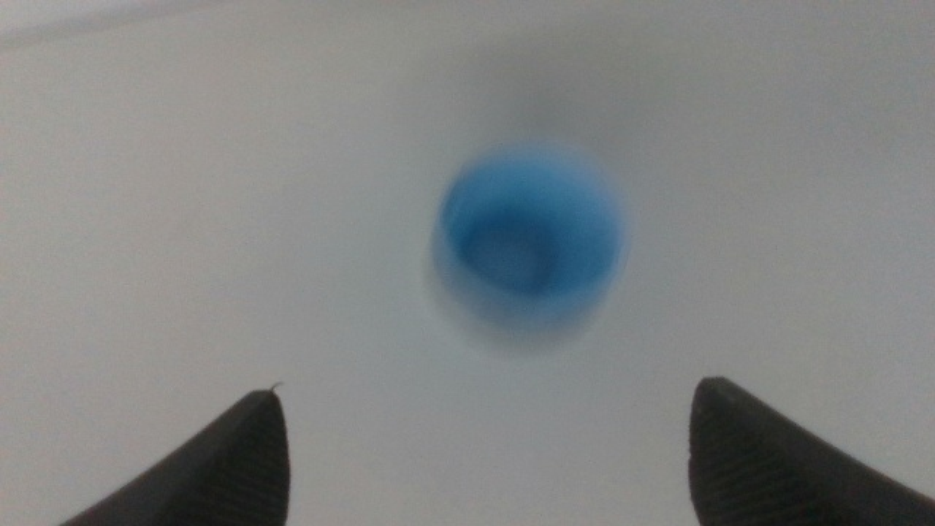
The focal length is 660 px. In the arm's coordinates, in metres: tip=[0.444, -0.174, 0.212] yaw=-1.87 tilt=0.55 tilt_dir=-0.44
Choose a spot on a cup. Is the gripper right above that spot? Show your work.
Cup: at (529, 247)
Spot straight below the gripper: (451, 393)
Error right in the image ~ 0.041 m
Error up in the image ~ 0.069 m
Image right, in the arm's axes = (cos(yaw), sin(yaw)) = (cos(-1.87), sin(-1.87)) = (-0.295, -0.956)
Image up, in the arm's axes = (-sin(yaw), cos(yaw)) = (0.956, -0.295)
Move = error right * image right + error up * image up = 0.041 * (-0.295, -0.956) + 0.069 * (0.956, -0.295) = (0.054, -0.060) m
New position = tip + move = (0.444, -0.174) + (0.054, -0.060) = (0.498, -0.234) m
Length of the move = sqrt(0.054**2 + (-0.060)**2) = 0.081 m
Lined up (within 0.02 m)? 0.081 >= 0.02, so no
